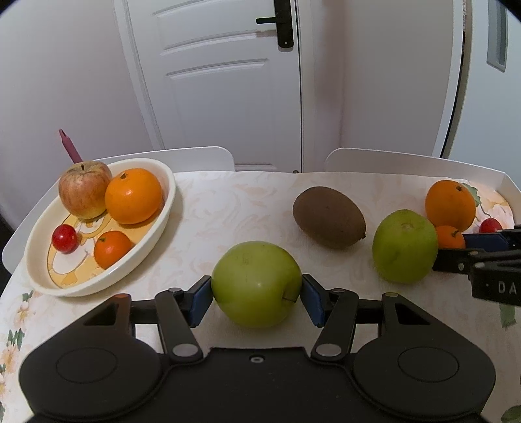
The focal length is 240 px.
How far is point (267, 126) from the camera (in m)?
1.114
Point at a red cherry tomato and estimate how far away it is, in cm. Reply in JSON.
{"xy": [64, 240], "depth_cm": 19.7}
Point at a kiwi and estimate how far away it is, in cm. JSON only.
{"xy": [324, 213], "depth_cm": 18.3}
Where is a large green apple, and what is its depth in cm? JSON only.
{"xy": [256, 279], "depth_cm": 12.3}
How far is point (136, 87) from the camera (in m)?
0.988
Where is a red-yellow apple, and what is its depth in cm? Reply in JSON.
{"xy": [82, 187], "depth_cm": 20.6}
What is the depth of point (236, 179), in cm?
27.0
